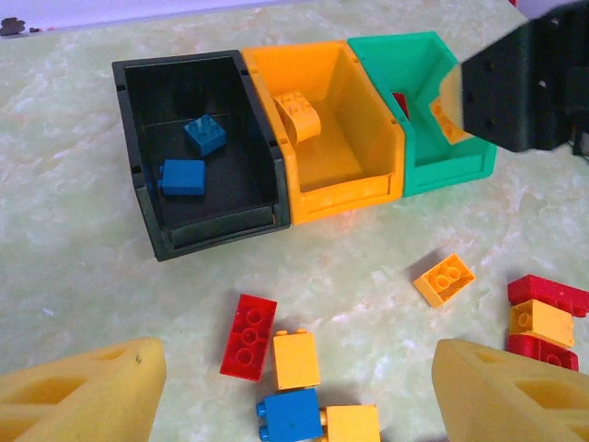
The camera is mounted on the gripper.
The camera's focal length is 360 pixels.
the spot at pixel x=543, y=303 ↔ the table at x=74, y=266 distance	42.7 cm.
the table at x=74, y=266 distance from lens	31.3 cm.
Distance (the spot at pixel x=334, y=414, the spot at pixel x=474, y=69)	24.3 cm.
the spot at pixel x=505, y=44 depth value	17.2 cm.
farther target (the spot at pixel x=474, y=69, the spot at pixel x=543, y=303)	The spot at pixel x=543, y=303.
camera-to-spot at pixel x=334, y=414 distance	26.3 cm.
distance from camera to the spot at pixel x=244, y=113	36.1 cm.
